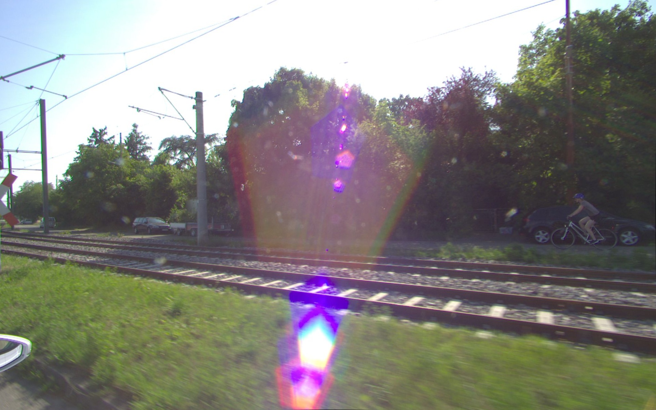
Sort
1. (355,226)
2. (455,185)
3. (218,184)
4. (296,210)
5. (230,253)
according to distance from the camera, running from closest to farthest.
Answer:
(230,253) < (455,185) < (355,226) < (296,210) < (218,184)

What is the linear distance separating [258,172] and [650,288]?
23145 millimetres

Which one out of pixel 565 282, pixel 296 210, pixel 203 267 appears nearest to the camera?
pixel 565 282

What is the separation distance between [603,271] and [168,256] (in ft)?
41.9

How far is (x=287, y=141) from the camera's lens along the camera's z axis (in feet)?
71.3

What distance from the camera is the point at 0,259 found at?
9.36m

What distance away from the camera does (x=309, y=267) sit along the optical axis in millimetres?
8672

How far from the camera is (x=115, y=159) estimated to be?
140 feet

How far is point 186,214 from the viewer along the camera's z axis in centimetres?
2926

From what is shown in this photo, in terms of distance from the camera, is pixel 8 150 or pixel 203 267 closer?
pixel 203 267

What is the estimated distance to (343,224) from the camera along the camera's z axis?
20.9 meters

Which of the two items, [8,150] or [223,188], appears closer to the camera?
[223,188]

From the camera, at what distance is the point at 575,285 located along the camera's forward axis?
6.36 metres

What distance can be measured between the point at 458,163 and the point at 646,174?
7141 millimetres

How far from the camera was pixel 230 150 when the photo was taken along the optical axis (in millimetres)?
25187

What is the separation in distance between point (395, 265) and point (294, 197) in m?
13.9

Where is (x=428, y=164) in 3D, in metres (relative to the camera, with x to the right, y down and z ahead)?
(5.73, -2.58, 19.18)

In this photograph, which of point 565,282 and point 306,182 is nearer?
point 565,282

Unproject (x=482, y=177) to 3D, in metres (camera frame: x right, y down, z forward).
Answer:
(7.66, -1.59, 16.61)

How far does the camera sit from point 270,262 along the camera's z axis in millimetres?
10069

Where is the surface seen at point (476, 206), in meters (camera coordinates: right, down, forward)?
(8.61, -0.24, 19.55)

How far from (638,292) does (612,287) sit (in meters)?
0.35

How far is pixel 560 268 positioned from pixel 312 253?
7.17 meters
